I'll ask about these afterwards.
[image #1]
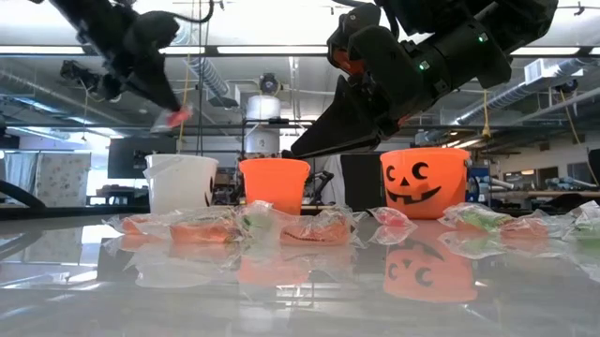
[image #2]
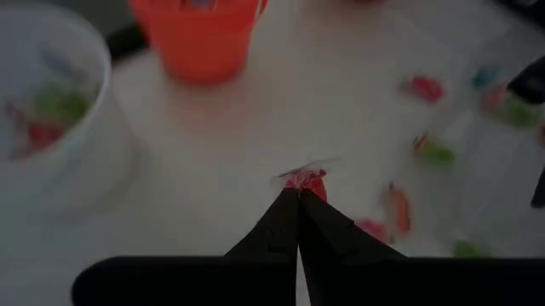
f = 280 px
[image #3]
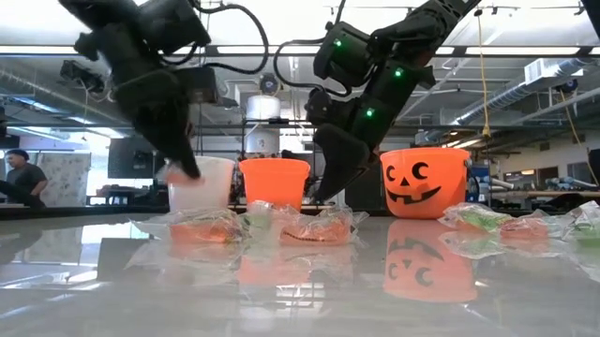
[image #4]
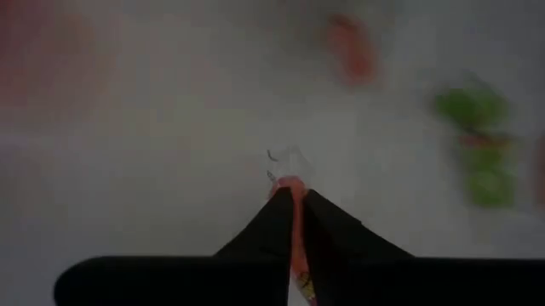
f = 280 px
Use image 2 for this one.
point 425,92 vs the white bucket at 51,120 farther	point 425,92
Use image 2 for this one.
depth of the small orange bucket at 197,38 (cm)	26
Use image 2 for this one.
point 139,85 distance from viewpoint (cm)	32
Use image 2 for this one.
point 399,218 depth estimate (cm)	29
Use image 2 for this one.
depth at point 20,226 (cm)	24
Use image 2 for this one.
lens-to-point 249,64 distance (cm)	36
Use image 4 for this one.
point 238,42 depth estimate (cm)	19
